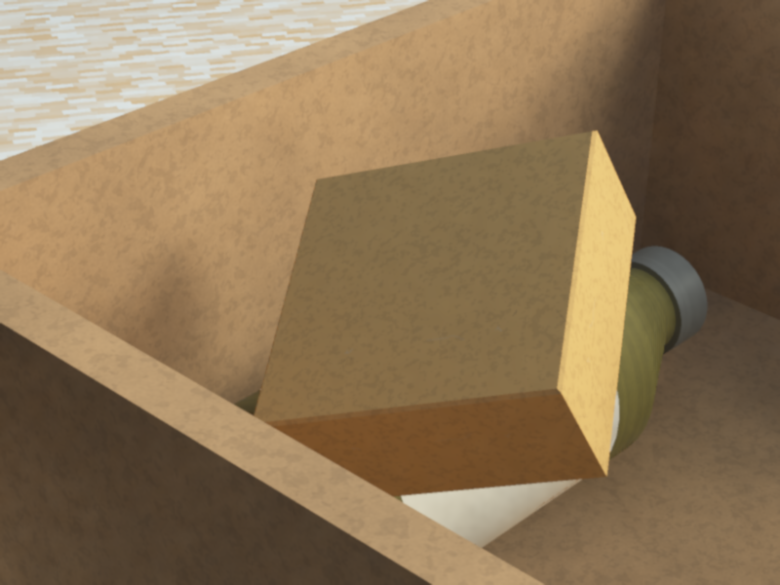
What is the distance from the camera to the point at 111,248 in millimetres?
430

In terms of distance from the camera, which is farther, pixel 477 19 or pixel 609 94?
pixel 609 94

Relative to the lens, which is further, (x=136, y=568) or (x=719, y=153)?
(x=719, y=153)

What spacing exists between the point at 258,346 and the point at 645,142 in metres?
0.174

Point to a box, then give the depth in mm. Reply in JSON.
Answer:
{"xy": [458, 319], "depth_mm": 381}

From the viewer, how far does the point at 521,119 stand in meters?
0.537

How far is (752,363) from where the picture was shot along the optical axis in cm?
56.3

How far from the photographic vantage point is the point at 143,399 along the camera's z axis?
1.077 ft

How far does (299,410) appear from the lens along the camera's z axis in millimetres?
382

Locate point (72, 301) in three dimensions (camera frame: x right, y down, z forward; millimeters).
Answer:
(-75, 2, 427)

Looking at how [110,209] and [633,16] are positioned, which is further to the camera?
[633,16]

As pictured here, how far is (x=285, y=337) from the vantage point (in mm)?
398

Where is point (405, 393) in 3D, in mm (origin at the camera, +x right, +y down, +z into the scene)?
(3, 21, 373)

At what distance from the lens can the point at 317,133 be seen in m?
0.470

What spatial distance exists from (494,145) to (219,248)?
10.9cm

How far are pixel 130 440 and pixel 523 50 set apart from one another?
9.14 inches

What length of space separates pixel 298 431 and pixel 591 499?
142 millimetres

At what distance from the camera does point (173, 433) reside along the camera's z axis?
12.66 inches
